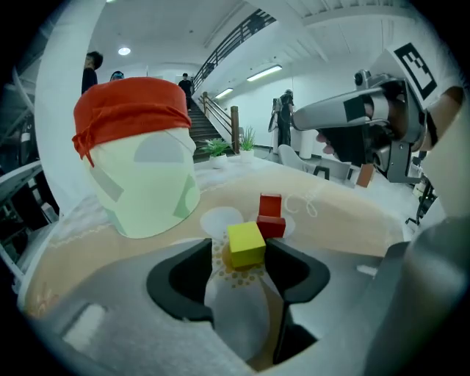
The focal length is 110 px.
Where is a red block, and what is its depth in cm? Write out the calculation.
Pixel: (269, 203)
Edge pixels: (260, 204), (280, 206)
Apparent size = sqrt((280 - 260)^2 + (206 - 204)^2) = 20 px
True size: about 2.8 cm
Depth = focal length * true size / apparent size = 110 * 2.8 / 20 = 15.4 cm
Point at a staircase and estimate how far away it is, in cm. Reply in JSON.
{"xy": [201, 131], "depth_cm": 317.5}
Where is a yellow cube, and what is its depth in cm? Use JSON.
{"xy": [245, 239], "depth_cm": 9.0}
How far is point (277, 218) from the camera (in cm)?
11.1
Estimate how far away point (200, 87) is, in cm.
342.7
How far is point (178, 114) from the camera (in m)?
0.12
